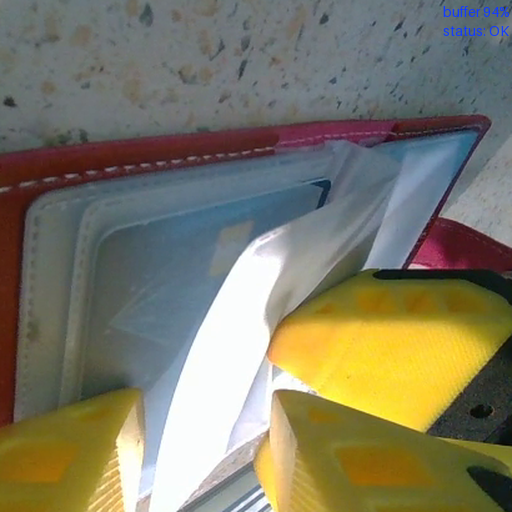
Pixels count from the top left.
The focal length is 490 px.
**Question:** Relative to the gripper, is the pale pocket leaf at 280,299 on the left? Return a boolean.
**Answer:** false

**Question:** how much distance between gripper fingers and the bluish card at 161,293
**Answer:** 1.0 inches

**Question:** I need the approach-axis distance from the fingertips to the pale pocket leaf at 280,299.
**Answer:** 1.4 inches

